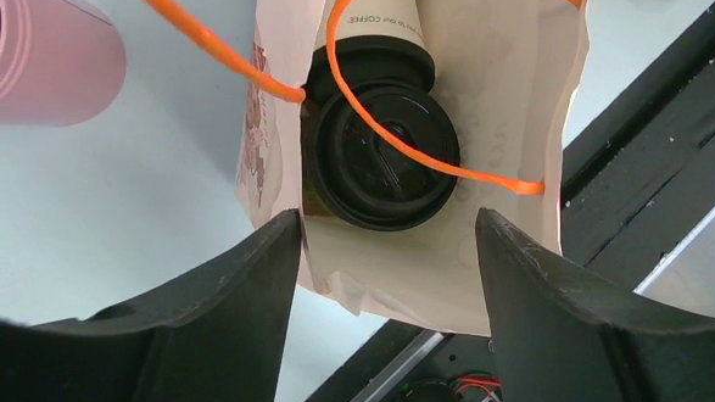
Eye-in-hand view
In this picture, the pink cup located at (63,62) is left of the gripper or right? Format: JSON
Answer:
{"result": "left"}
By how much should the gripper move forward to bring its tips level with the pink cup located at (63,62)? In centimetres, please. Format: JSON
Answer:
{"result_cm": 15.1}
